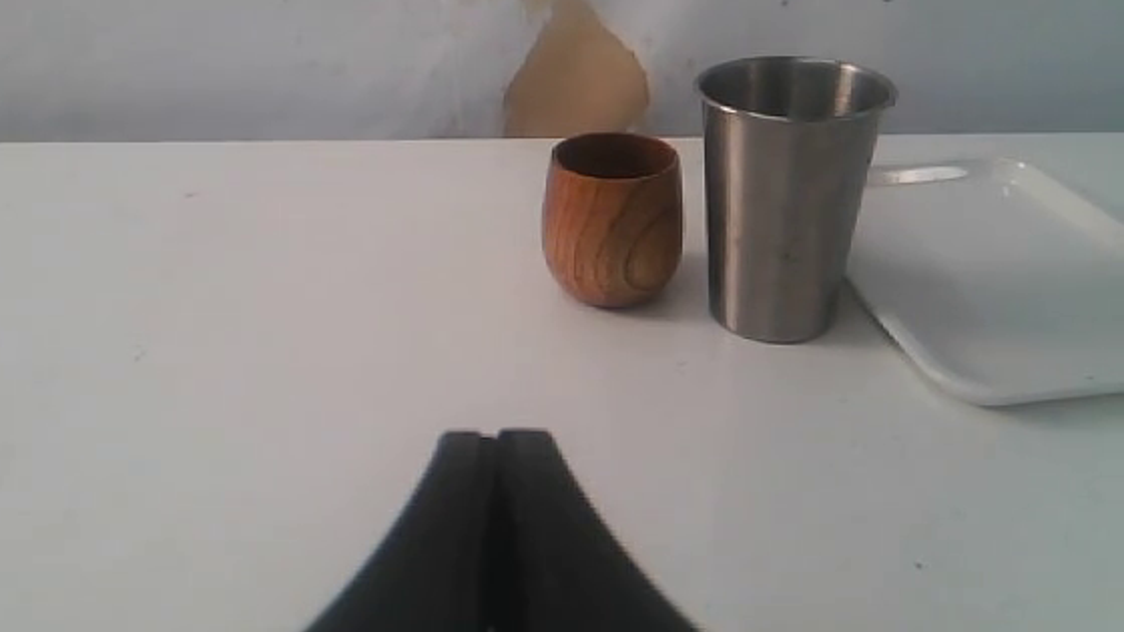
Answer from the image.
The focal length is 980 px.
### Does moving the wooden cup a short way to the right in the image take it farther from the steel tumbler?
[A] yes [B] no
B

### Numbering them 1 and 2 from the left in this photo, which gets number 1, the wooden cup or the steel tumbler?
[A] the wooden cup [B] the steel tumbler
A

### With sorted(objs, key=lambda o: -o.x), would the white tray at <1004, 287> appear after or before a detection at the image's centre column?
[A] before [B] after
A

